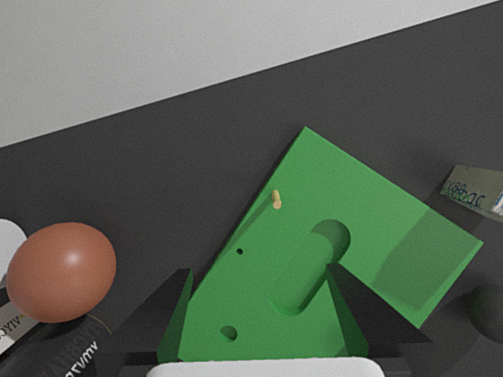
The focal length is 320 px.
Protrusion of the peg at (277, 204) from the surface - 4 cm
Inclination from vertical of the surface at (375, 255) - 90 degrees
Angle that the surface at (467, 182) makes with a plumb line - 0 degrees
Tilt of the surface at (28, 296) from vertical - 84 degrees
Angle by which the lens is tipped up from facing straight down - 10 degrees
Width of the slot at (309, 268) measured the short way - 3 cm
